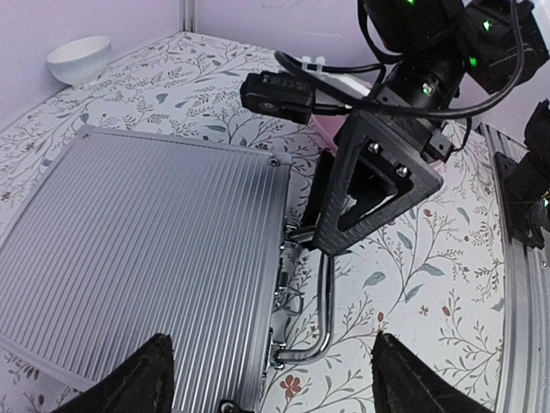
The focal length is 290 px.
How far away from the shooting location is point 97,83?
0.416 meters

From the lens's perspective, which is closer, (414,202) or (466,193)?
(414,202)

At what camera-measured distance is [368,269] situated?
0.809ft

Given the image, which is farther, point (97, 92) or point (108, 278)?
point (97, 92)

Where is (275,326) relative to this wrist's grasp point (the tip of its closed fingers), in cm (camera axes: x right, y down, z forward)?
(0.2, 4.1, 11.2)

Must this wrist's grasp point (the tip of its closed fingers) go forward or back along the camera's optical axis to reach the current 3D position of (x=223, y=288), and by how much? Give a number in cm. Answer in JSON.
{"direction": "forward", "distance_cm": 6.5}

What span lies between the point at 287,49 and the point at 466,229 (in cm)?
52.3

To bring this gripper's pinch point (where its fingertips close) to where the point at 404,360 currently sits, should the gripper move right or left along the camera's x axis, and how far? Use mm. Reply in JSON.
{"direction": "right", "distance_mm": 38}

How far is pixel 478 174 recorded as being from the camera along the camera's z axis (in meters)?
0.368

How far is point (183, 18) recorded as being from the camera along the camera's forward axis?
618 millimetres

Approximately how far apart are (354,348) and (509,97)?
22.80 inches

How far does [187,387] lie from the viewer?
120 mm

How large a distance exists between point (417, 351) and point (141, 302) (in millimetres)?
209

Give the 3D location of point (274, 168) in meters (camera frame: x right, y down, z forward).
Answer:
(0.002, -0.027, 0.227)

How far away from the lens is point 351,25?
0.502 meters

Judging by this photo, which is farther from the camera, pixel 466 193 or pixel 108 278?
pixel 466 193

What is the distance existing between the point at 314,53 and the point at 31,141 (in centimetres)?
56.0

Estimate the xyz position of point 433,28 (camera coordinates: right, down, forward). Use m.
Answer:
(0.113, -0.122, 0.160)

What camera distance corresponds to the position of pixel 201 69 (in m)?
0.465

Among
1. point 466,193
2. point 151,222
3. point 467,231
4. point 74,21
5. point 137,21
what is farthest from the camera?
point 137,21

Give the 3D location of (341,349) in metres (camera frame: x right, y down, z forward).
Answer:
(0.052, 0.111, 0.198)

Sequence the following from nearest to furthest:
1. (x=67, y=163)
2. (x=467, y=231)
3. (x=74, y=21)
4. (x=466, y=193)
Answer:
1. (x=67, y=163)
2. (x=467, y=231)
3. (x=466, y=193)
4. (x=74, y=21)

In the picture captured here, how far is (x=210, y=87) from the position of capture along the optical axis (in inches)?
16.60

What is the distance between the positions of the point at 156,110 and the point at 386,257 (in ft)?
1.111

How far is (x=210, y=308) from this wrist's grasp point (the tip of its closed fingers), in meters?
0.066

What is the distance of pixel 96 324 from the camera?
13.2 centimetres

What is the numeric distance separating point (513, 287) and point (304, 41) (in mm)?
588
